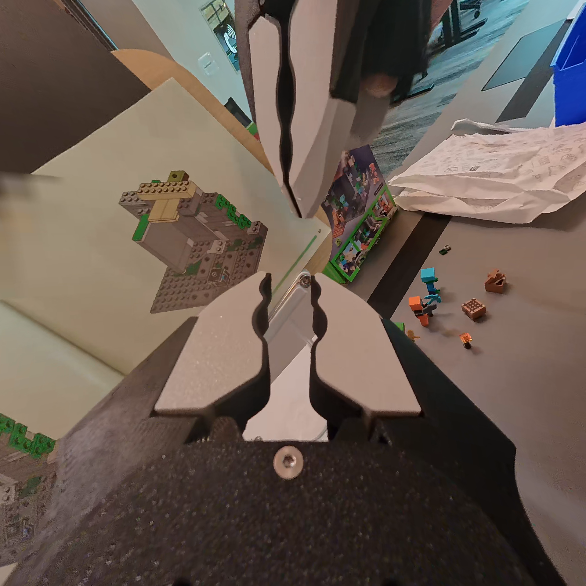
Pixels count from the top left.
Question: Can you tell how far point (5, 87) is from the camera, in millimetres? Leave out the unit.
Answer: 157

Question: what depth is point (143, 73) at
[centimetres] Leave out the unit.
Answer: 18.9

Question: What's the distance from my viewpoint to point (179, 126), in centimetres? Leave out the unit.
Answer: 19.3

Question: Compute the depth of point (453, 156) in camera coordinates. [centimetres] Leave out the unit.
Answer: 45.6

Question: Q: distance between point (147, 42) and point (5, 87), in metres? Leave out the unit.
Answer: 5.025

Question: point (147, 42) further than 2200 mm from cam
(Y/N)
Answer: Y

